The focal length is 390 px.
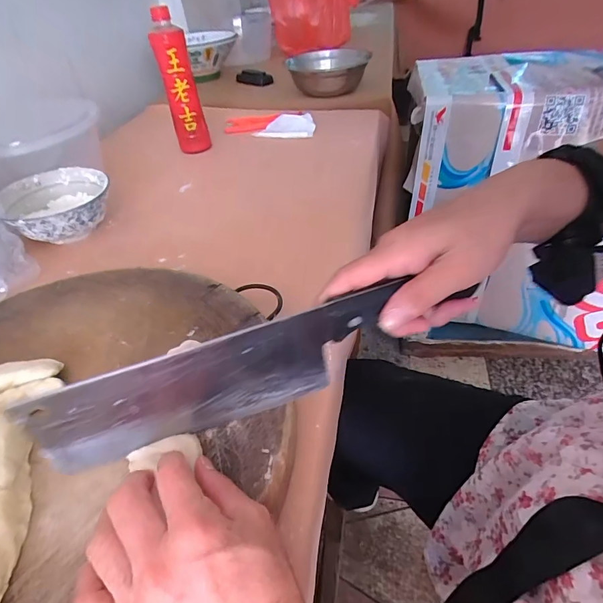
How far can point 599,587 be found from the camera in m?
0.212

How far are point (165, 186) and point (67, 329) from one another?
0.525 meters

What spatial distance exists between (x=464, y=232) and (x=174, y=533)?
0.711ft

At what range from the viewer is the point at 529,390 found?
3.684ft

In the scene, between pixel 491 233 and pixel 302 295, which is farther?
pixel 302 295

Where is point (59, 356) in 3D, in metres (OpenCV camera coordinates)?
(-0.210, 0.048, 0.345)

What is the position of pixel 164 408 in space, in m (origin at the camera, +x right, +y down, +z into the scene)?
(-0.086, 0.067, 0.247)

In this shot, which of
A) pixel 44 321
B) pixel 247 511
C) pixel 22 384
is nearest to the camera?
pixel 247 511

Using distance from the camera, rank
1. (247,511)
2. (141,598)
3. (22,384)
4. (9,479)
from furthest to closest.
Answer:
(22,384) → (9,479) → (247,511) → (141,598)

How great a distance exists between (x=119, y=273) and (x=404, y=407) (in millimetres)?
356

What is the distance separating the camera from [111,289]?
0.411 m

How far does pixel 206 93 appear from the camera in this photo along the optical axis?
101.3 cm

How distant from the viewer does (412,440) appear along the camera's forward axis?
0.464 m

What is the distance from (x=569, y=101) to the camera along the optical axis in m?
0.714

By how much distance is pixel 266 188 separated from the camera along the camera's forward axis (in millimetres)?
895

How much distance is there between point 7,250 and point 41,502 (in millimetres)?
358

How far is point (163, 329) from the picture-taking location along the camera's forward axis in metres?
0.361

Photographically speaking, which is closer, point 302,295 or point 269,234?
point 269,234

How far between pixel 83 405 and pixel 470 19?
275.0 centimetres

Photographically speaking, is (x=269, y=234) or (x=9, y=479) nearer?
(x=9, y=479)

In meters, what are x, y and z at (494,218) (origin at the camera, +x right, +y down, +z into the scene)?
(0.113, -0.048, 0.229)

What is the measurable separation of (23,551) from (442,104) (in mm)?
840

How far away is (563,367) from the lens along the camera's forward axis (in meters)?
1.180
